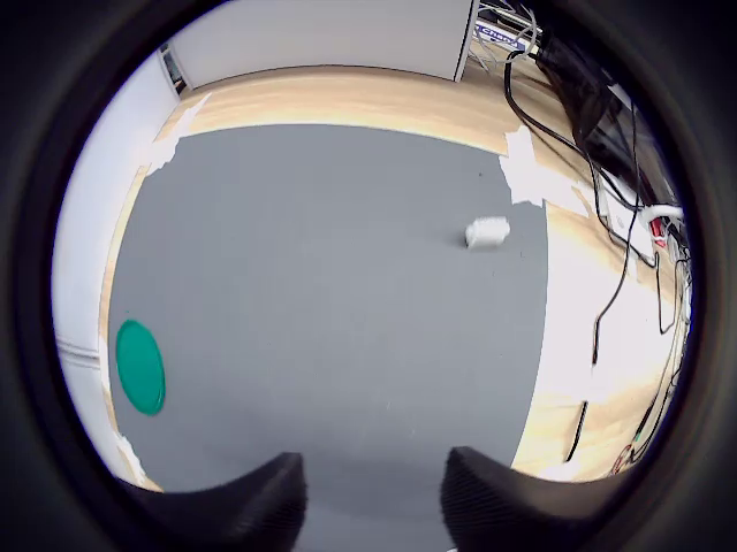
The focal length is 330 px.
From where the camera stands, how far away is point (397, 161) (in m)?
0.228

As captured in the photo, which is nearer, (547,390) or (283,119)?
(547,390)

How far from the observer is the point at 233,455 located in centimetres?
18.3

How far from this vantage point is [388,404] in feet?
0.631

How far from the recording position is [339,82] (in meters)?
0.251

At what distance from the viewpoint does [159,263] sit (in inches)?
8.47

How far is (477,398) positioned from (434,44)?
29.9 centimetres

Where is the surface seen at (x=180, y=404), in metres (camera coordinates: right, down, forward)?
(-0.152, 0.095, 0.191)

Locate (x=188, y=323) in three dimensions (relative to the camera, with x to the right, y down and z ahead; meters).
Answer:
(-0.138, 0.029, 0.204)

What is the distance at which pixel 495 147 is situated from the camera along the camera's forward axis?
0.233m

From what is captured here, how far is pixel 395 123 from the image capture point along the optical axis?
0.778ft

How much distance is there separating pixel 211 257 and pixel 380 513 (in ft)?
0.756

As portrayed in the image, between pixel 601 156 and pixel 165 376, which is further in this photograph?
pixel 601 156

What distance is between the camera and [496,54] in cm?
27.4

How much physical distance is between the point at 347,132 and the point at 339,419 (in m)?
0.212

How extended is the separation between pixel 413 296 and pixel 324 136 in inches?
5.72

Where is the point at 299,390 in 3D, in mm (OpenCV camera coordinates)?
(-46, 67, 195)

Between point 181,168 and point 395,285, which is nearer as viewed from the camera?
point 395,285

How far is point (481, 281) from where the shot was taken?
0.683ft

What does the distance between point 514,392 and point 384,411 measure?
0.090 meters

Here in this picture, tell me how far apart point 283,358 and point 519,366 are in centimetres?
15.8
